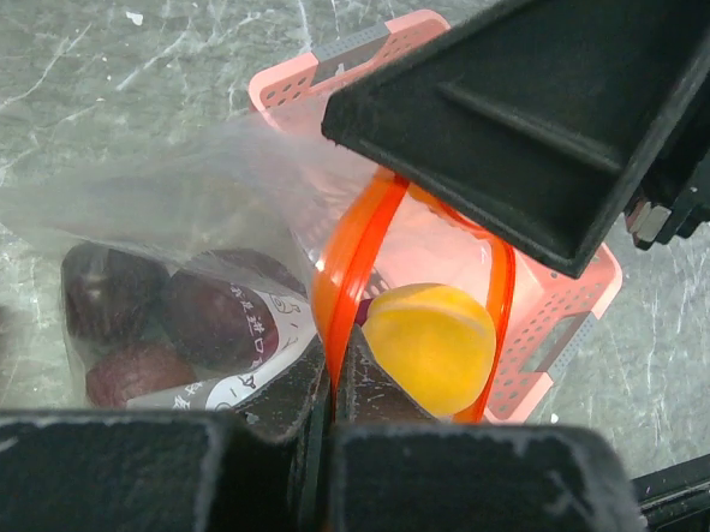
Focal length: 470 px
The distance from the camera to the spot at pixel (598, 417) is 46cm.
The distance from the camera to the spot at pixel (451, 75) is 11cm.
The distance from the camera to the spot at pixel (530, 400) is 32cm.
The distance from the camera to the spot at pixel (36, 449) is 4cm.
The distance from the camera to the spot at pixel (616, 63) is 10cm.
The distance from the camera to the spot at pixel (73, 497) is 3cm.
